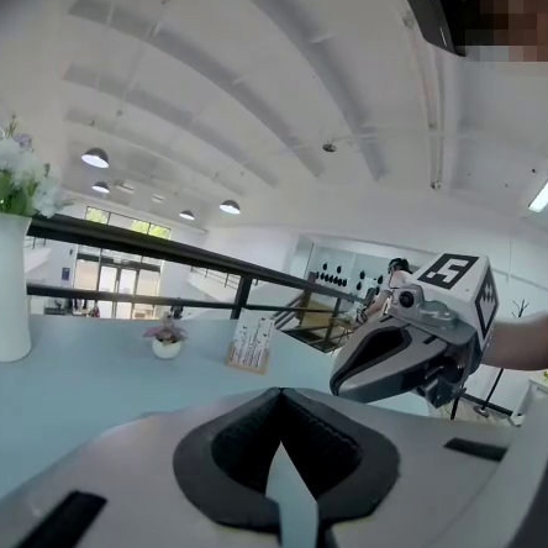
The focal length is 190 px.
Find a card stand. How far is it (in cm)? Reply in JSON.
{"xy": [251, 343], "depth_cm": 45.2}
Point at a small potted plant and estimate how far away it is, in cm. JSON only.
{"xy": [167, 341], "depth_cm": 34.6}
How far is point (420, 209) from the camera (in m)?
2.937
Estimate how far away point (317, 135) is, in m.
2.830
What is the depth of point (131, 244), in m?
0.509
